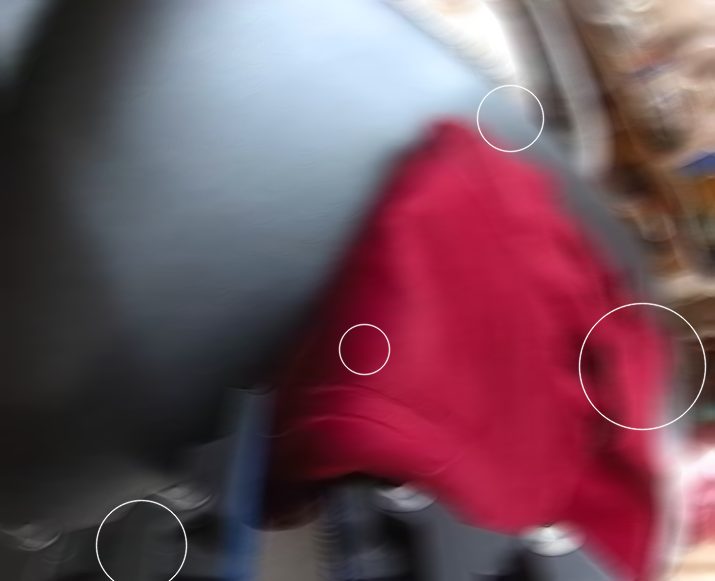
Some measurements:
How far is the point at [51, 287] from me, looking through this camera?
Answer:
11.4 cm
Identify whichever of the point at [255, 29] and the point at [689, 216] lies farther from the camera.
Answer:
The point at [689, 216]
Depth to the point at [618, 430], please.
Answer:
25.7 cm
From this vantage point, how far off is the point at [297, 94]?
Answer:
20.4 cm
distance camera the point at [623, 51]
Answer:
110.9 cm
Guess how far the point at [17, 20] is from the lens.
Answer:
11.8 cm
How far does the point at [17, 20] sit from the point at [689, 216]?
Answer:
198.3 cm
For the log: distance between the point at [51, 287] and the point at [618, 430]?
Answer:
29.3 cm
